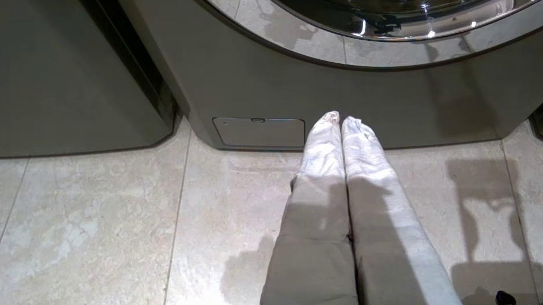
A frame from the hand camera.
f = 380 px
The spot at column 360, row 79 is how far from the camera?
The z-distance from the camera to the spot at column 360, row 79 is 52.7 cm.

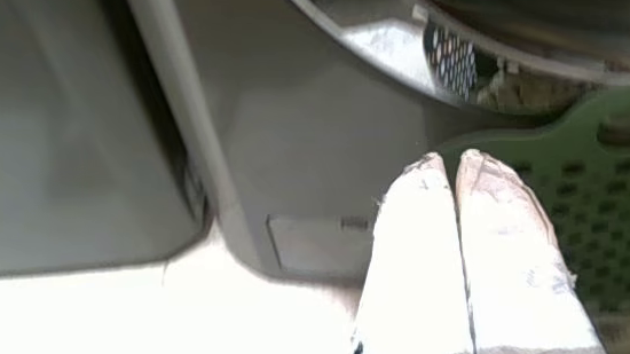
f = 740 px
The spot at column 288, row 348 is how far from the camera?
The z-distance from the camera to the spot at column 288, row 348 is 74.2 cm.

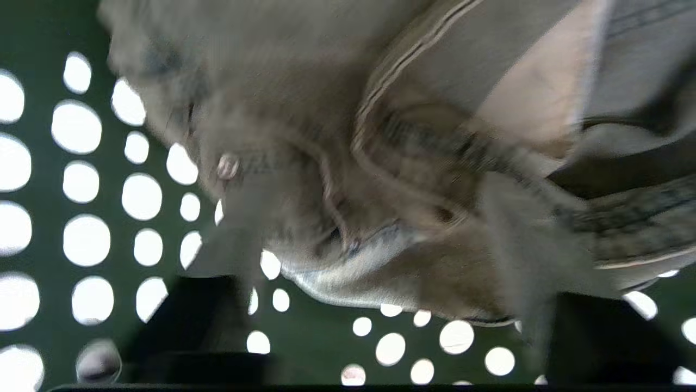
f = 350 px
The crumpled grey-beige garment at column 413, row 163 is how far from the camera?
The z-distance from the camera to the crumpled grey-beige garment at column 413, row 163 is 16.2 cm.

